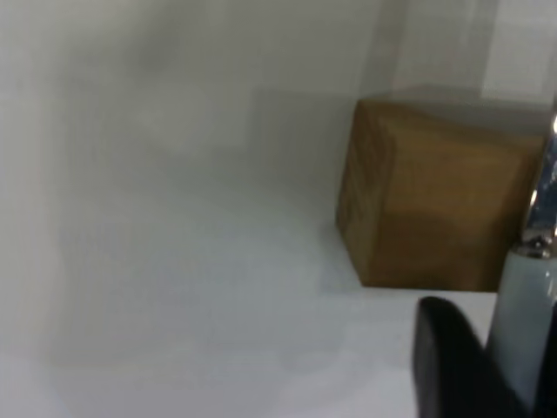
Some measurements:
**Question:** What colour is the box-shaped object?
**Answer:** Brown

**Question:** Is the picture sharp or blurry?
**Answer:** The picture is rather blurry, with soft edges and little fine detail.

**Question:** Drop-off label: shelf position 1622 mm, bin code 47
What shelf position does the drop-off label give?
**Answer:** 1622 mm

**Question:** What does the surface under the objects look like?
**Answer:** It is a plain, pale grey-white surface with soft shadows and reflections on it.

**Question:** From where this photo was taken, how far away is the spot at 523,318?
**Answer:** About 0.112m from the camera.

